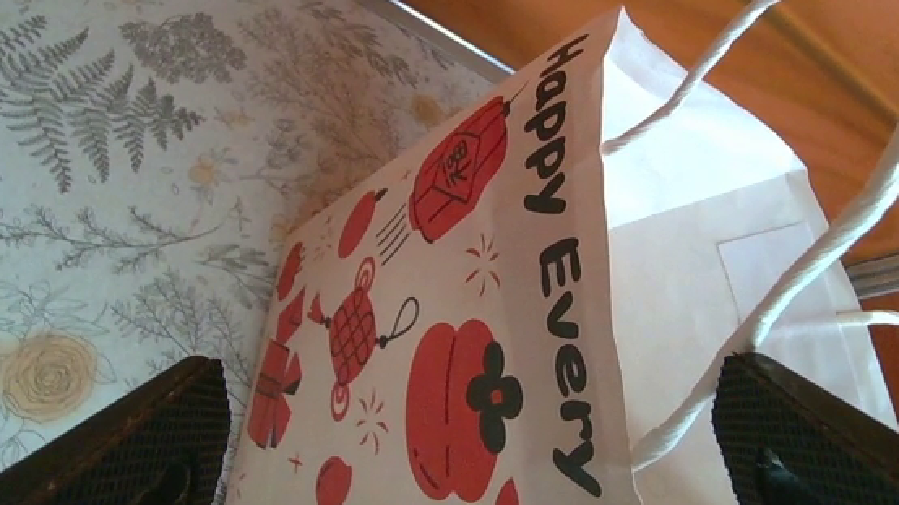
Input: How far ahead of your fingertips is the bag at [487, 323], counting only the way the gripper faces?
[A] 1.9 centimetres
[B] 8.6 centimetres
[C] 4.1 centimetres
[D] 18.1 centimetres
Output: [B]
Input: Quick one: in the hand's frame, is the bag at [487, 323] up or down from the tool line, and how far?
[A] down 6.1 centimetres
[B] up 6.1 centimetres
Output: [A]
